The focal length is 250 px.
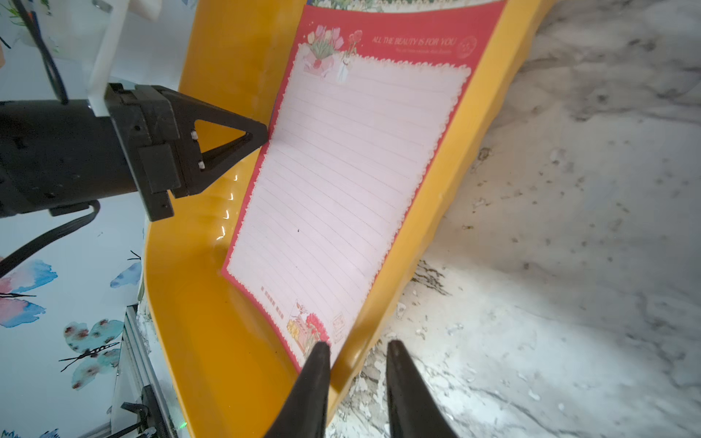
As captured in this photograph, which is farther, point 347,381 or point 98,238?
point 98,238

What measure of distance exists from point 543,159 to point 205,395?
25.9 cm

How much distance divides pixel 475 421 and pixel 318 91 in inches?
8.48

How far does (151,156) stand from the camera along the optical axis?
0.142 meters

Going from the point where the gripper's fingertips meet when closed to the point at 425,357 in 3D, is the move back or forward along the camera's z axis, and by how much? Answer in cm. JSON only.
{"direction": "forward", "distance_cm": 5.3}

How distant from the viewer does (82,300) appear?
0.496 meters

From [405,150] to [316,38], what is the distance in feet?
0.385

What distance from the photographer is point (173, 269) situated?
0.249m

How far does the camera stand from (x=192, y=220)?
0.247m

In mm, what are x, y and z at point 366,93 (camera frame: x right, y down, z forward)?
(9, -73, 156)

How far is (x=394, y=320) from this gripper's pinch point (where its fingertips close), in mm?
72

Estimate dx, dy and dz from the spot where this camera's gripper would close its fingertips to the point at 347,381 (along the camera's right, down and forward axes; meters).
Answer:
(-0.003, 0.011, 0.004)

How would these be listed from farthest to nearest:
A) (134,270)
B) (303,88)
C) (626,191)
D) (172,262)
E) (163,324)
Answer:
(134,270), (172,262), (163,324), (303,88), (626,191)

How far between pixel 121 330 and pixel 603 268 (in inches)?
31.91

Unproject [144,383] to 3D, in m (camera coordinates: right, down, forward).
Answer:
(-0.383, 0.284, 0.450)

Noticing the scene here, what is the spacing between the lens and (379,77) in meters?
0.150

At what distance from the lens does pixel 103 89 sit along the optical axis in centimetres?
13.0

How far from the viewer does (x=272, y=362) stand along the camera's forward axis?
0.201 meters

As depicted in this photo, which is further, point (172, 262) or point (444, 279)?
point (172, 262)

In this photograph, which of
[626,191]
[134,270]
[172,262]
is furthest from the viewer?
[134,270]

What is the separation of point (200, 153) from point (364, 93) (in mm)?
113

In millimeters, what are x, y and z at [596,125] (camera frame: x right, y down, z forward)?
(108, -38, 108)

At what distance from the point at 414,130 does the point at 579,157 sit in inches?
2.97

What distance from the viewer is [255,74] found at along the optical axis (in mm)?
211

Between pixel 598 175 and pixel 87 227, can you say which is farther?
pixel 87 227

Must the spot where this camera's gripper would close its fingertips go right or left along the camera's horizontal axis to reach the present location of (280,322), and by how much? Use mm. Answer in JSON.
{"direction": "left", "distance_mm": 59}

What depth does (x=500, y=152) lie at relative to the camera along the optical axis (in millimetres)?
130
